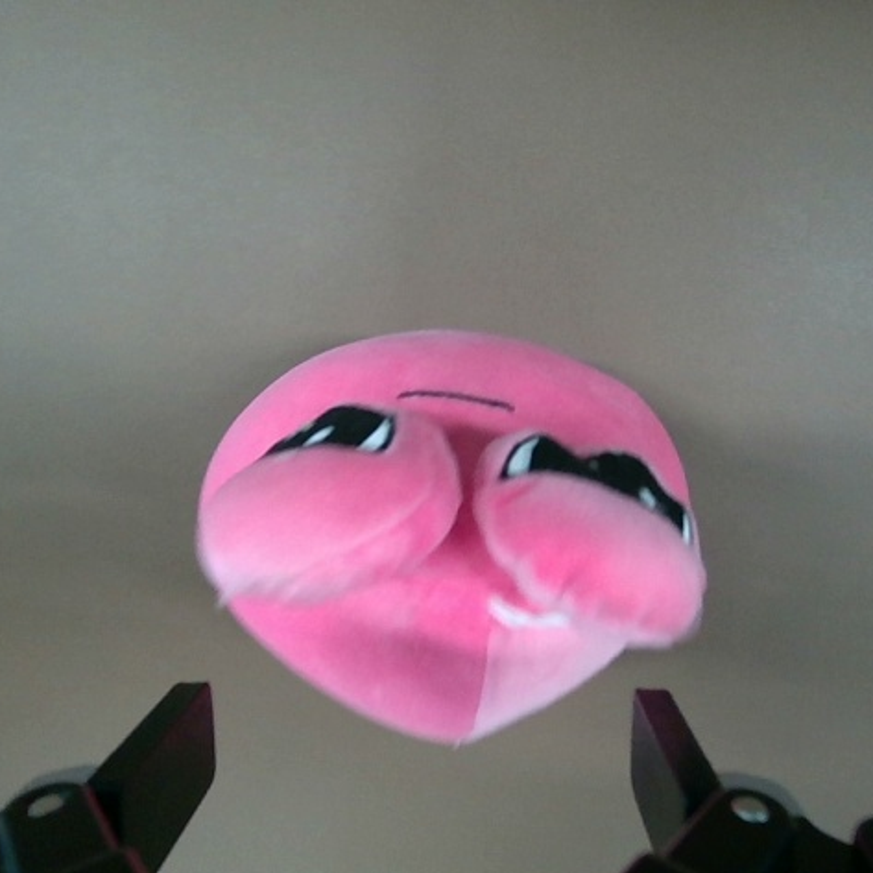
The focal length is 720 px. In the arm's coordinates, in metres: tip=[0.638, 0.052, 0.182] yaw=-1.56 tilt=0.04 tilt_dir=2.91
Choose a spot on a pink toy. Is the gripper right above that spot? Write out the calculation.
Pink toy: at (445, 525)
Where the gripper would land: (438, 637)
Error right in the picture ≈ 0.004 m
Error up in the picture ≈ 0.042 m
Picture right, in the arm's axes = (cos(yaw), sin(yaw)) = (cos(-1.56), sin(-1.56)) = (0.011, -1.000)
Picture up, in the arm's axes = (-sin(yaw), cos(yaw)) = (1.000, 0.011)
Move = error right × picture right + error up × picture up = 0.004 × (0.011, -1.000) + 0.042 × (1.000, 0.011) = (0.042, -0.004) m
Goal = tip + move = (0.638, 0.052) + (0.042, -0.004) = (0.680, 0.048) m
Distance to move = √(0.042² + (-0.004)²) = 0.042 m
Lined up (within 0.02 m)? 0.042 ≥ 0.02, so no
